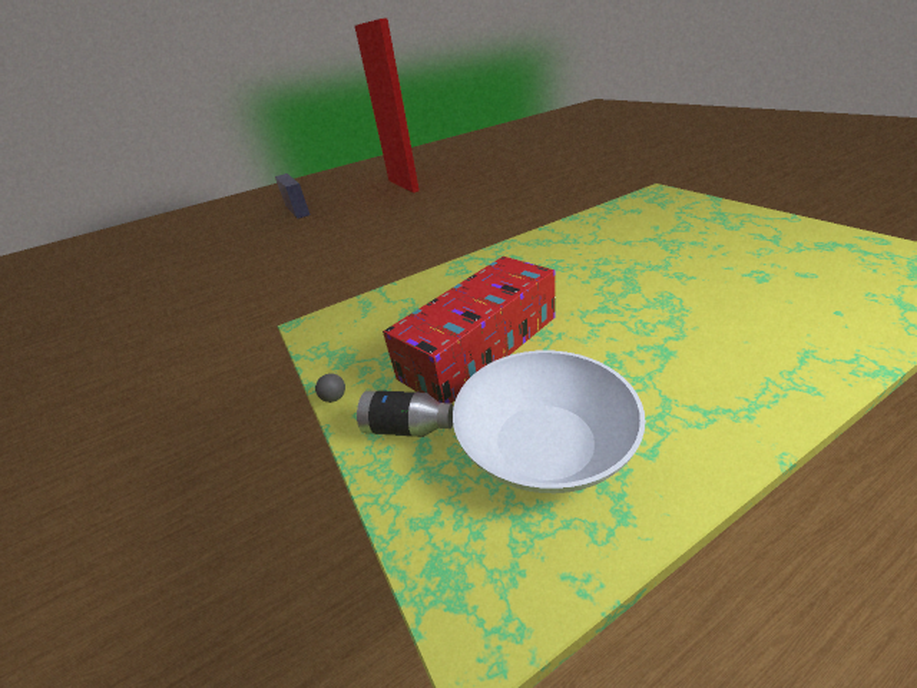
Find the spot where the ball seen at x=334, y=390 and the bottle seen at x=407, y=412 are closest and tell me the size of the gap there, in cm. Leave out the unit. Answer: 5.7
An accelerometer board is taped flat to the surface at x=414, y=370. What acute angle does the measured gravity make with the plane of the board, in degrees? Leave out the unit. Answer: 0
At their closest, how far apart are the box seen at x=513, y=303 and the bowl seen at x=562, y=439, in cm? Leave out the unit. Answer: 3.2
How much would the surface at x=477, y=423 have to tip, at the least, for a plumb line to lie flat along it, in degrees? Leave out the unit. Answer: 43
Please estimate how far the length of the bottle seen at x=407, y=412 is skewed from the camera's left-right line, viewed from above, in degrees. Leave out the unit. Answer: 11
